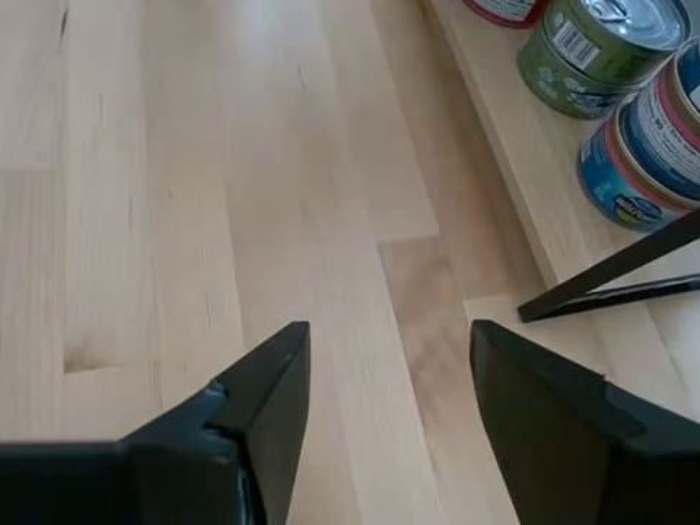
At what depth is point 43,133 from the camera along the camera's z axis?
0.296 meters

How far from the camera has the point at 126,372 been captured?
0.823 feet

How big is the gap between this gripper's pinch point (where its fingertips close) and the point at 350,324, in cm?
18.0

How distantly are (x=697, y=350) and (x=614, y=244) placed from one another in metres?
0.110

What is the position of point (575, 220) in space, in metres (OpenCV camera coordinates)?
(0.143, -0.026, 0.299)

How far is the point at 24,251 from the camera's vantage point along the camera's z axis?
0.868 feet

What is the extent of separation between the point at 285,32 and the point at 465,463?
0.336 meters

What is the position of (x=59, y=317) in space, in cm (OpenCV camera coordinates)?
(-15.9, 3.0, 25.4)

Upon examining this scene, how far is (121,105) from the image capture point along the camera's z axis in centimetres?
31.6

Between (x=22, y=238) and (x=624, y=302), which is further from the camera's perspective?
(x=624, y=302)

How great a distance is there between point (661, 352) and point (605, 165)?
13.7cm

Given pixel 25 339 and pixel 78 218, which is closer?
pixel 25 339

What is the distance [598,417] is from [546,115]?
1.029 ft

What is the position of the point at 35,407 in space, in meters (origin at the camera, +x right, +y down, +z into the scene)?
(-0.159, 0.073, 0.235)

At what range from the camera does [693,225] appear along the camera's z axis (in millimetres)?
195

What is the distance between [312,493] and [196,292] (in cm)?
12.9

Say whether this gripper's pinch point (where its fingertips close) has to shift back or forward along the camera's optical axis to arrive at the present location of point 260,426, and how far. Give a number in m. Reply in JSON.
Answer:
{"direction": "back", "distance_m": 0.044}

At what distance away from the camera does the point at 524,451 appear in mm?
81

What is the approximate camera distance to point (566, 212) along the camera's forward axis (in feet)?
0.986

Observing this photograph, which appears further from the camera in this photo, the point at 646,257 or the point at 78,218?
the point at 78,218

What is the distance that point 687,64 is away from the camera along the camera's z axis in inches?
9.33

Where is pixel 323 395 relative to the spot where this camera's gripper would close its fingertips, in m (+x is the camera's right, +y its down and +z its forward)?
(-0.024, 0.057, 0.158)

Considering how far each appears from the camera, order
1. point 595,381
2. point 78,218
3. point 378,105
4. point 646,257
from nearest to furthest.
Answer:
point 595,381, point 646,257, point 78,218, point 378,105

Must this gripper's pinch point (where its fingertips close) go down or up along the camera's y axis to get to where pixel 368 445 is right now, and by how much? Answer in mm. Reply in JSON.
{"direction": "down", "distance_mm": 83}

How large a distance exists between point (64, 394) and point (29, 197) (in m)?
0.121

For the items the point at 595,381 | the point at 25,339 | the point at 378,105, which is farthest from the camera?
the point at 378,105

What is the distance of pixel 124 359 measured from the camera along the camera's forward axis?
253 millimetres
